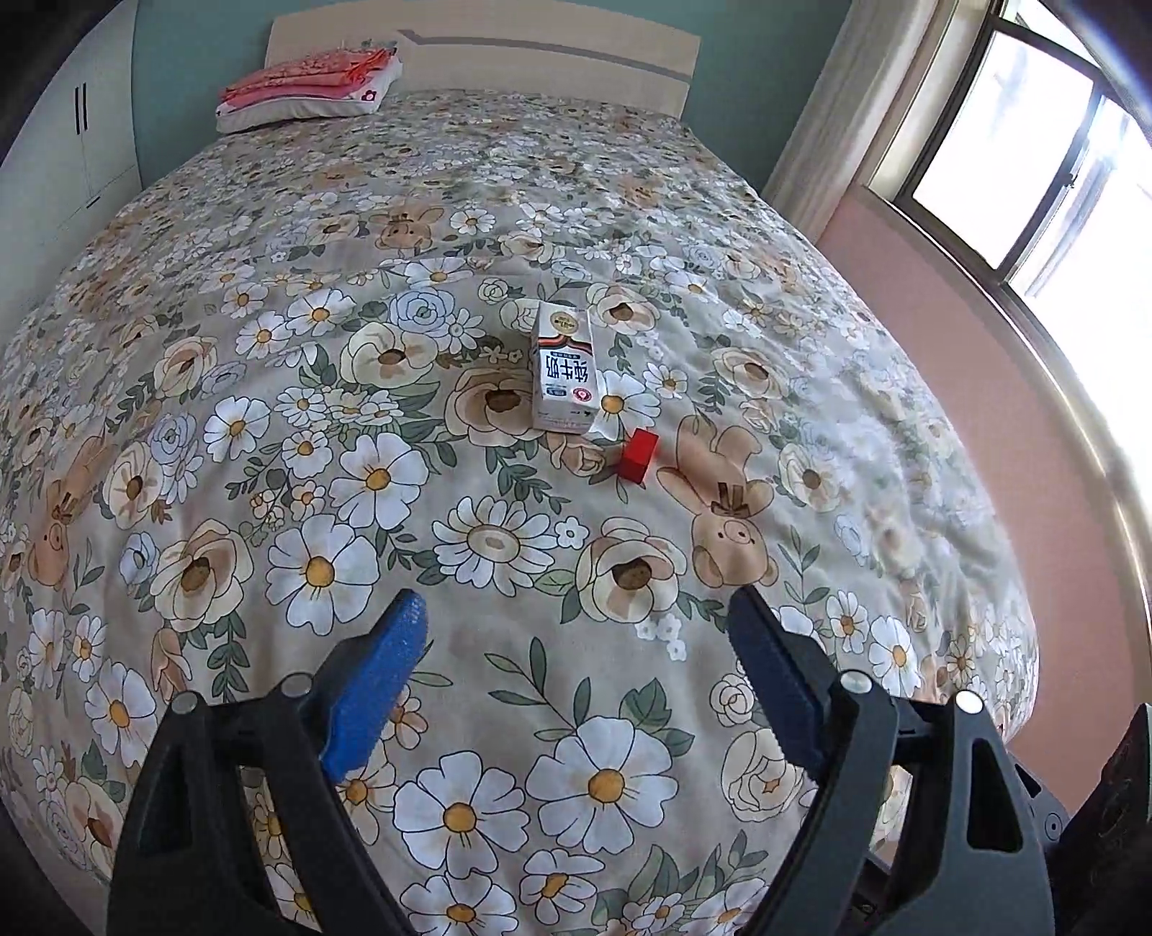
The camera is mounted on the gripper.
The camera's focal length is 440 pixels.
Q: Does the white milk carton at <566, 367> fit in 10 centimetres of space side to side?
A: Yes
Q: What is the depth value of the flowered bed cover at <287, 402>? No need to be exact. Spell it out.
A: Thirty centimetres
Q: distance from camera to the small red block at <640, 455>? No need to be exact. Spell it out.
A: Thirty-three centimetres
